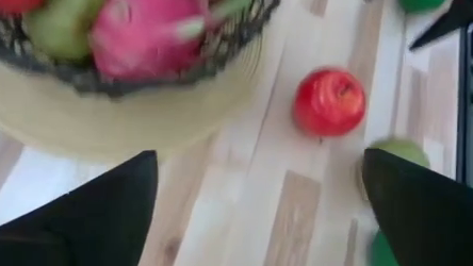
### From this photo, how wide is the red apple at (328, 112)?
75mm

